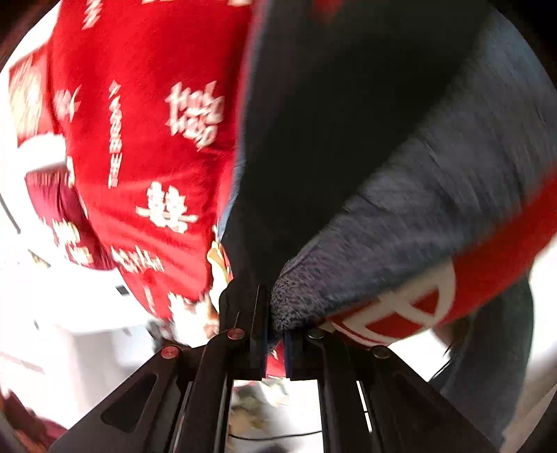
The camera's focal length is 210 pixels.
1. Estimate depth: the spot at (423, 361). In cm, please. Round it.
50 cm
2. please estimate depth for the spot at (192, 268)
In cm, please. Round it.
85 cm
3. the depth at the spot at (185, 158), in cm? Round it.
48 cm
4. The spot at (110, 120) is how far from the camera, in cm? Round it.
37 cm
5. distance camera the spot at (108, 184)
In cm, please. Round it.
51 cm
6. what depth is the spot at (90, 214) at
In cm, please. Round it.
58 cm
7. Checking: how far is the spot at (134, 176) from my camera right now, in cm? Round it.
49 cm
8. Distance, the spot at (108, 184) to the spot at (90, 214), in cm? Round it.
21 cm
